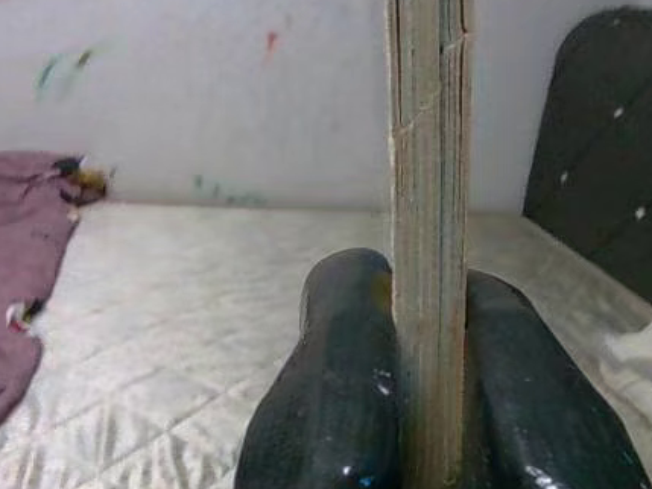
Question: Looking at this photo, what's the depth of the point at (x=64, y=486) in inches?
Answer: 25.8 in

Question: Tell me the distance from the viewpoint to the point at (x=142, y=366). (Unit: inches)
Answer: 33.7 in

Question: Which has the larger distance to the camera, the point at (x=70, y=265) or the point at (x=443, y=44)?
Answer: the point at (x=70, y=265)

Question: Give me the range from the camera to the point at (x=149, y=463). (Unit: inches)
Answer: 27.3 in

